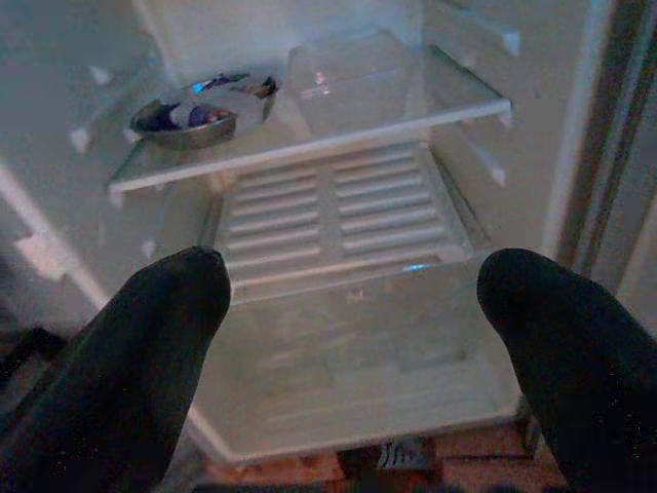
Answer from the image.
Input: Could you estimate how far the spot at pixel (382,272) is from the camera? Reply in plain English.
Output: 17.6 inches, roughly.
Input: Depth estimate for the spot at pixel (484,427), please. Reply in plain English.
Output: The camera is 23.4 inches from the spot at pixel (484,427).
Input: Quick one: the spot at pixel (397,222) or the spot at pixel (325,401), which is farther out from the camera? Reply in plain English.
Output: That would be the spot at pixel (325,401).
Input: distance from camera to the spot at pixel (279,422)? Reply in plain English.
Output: Maybe 24.3 inches.
